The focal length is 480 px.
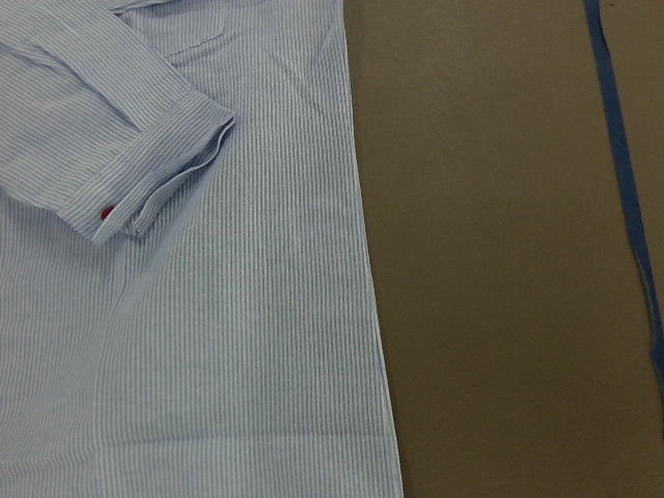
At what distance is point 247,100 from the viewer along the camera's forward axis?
305mm

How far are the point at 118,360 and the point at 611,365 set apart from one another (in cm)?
27.0

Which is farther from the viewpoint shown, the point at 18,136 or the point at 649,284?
the point at 18,136

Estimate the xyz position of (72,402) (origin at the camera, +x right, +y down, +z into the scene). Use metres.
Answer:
(-0.146, 0.087, 0.268)

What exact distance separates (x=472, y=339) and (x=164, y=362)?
0.566ft

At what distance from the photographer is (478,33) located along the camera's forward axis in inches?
12.14

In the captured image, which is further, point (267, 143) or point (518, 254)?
point (267, 143)

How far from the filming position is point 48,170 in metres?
0.295

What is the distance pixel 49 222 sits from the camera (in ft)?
0.985

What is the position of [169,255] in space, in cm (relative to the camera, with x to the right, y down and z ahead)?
(-9.7, 0.5, 28.3)

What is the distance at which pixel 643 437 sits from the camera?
9.86 inches

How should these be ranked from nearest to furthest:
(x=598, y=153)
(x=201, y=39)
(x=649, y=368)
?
(x=649, y=368) < (x=598, y=153) < (x=201, y=39)

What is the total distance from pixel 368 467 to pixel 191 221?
0.562 feet

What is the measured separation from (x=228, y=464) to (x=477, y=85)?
0.267 meters

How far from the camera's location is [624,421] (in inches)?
9.96

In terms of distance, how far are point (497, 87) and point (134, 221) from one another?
0.780 feet

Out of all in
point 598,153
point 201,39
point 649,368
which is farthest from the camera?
point 201,39

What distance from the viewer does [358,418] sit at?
261 mm

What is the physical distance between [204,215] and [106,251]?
0.067 metres

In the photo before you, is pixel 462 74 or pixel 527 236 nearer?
pixel 527 236

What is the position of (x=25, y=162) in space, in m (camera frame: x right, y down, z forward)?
(-0.190, -0.053, 0.296)

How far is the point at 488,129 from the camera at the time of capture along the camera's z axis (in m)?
0.294

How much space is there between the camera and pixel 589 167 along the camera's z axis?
284mm
